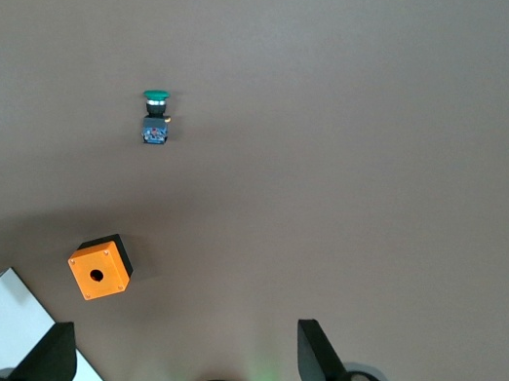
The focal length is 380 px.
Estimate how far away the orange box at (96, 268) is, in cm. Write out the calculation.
Physical size ≈ 8.8 cm
Endpoints: (75, 277), (127, 257)
Size in the image = √((127 - 75)² + (277 - 257)²) = 56 px
Depth = focal length × physical size / size in the image = 380 × 8.8 / 56 = 59.7 cm
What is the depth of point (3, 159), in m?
0.620
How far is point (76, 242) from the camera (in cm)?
66.0
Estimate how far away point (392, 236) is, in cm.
64.4
